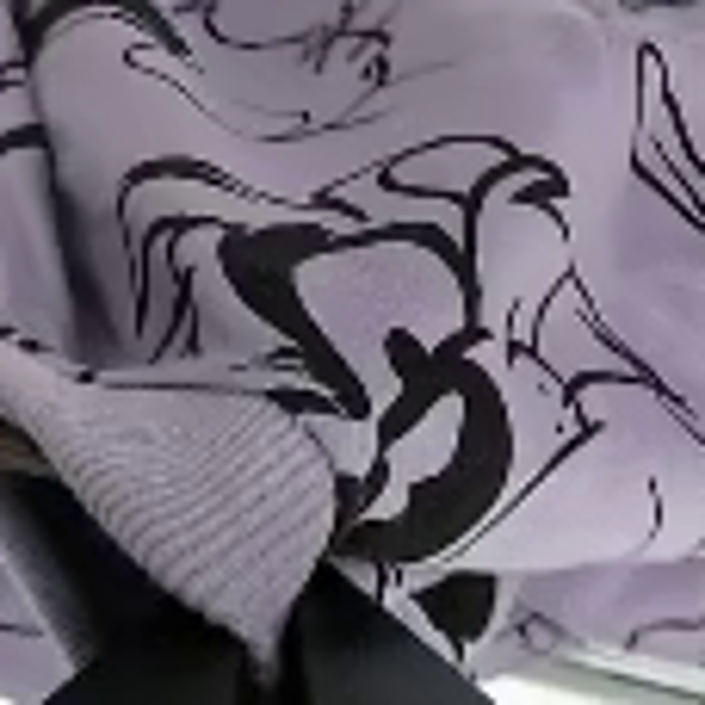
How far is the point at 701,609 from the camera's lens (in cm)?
41.9

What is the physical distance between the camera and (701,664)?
1.390ft

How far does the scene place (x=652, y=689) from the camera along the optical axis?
1.517ft

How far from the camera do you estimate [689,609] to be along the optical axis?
0.419m

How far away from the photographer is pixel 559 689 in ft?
1.519
